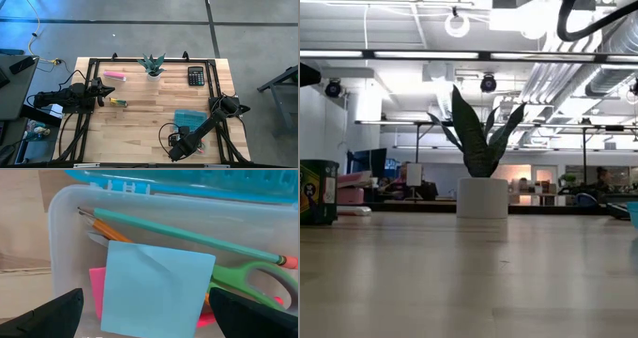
Prompt: Forward distance along the approach axis, fingertips to the square blue notepad at pixel [155, 291]? [mm]
Response: Close to 17 millimetres.

Prompt: Find the left/right offset of the square blue notepad at pixel [155, 291] relative to the tips of the gripper. [mm]
Response: Approximately 7 millimetres right.

